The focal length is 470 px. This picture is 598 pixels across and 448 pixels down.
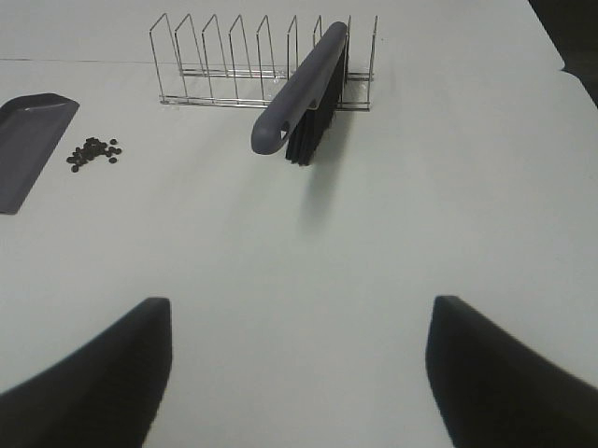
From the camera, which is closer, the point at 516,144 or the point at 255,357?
the point at 255,357

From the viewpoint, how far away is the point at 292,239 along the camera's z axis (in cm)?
48.3

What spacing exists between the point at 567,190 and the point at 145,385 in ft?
1.742

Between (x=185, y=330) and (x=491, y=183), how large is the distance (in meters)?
0.363

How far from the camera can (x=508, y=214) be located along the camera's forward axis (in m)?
0.495

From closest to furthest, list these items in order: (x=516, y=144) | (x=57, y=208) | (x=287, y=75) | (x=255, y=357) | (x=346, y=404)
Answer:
1. (x=346, y=404)
2. (x=255, y=357)
3. (x=57, y=208)
4. (x=516, y=144)
5. (x=287, y=75)

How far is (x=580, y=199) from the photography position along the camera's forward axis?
506 millimetres

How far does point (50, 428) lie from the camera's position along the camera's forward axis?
0.065 metres

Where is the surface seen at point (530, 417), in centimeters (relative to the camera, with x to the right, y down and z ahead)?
(3.6, 3.3, 7.4)

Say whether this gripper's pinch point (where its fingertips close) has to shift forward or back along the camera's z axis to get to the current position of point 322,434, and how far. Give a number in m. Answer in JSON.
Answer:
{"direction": "forward", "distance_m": 0.228}

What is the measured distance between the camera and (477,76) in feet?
2.267

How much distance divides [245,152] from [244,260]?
0.574 ft

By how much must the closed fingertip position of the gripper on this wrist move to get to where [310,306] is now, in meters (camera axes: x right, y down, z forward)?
(0.010, 0.059, 0.305)

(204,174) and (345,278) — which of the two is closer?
(345,278)

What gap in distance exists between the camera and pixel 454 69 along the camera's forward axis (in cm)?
70.9

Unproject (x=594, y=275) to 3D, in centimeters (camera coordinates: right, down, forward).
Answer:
(27.3, 6.3, 43.7)

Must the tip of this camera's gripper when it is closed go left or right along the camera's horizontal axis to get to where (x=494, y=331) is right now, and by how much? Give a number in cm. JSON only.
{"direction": "right", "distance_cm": 4.1}

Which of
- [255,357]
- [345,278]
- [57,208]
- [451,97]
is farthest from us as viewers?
[451,97]

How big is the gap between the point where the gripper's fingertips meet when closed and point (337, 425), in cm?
26.8

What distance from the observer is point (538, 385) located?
7.8 cm

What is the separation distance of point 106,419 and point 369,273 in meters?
0.380

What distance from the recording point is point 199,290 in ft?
1.454

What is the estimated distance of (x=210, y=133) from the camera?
62.0cm

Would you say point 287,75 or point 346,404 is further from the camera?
point 287,75

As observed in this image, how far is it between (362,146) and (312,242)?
0.558 ft

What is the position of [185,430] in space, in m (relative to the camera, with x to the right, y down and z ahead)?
(-0.085, 0.168, 0.354)

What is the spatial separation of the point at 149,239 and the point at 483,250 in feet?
1.116
